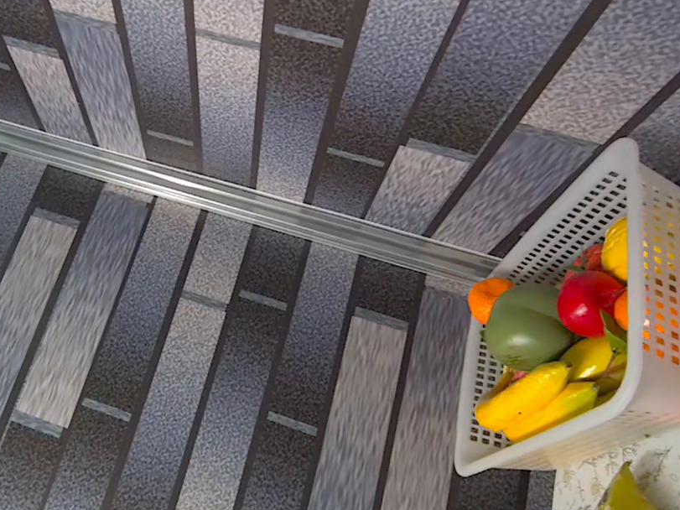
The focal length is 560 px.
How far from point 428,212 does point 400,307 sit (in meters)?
0.140

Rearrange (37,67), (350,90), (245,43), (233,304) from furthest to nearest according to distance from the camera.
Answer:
(233,304) → (37,67) → (350,90) → (245,43)

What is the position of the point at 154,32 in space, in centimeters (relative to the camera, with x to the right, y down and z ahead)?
(-21.1, -23.6, 62.1)

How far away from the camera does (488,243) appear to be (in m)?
0.872

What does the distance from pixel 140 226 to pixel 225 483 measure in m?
0.388

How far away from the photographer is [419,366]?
2.818 feet

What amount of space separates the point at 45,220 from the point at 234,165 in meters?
0.318

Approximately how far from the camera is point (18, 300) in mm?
764

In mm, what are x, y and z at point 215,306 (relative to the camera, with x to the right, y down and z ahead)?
(-188, 73, 831)

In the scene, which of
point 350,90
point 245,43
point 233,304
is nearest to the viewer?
point 245,43

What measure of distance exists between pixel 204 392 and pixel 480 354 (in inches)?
15.25

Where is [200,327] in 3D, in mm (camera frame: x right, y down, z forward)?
(-208, 101, 814)

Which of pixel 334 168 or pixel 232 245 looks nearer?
pixel 334 168

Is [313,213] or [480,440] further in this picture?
[313,213]

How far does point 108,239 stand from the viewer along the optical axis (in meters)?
0.833

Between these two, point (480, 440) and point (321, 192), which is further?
point (321, 192)

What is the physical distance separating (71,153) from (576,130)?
68.5cm

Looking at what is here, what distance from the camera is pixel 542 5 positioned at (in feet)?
1.758

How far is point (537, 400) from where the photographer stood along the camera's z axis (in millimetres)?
660

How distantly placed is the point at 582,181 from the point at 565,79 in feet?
0.437

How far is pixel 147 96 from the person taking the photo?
721mm

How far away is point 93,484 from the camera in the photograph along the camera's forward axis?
0.702m

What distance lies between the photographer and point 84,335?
2.528 feet
